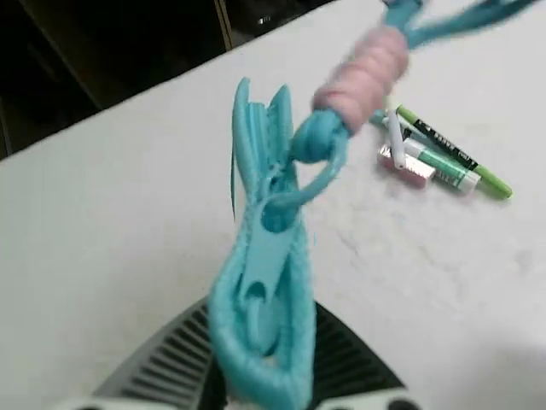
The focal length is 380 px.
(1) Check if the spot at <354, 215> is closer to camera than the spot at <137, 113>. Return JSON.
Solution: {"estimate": true}
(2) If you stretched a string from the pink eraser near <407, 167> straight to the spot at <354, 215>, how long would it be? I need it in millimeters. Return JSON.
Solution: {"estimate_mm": 70}
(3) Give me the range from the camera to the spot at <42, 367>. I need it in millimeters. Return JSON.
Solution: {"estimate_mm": 355}
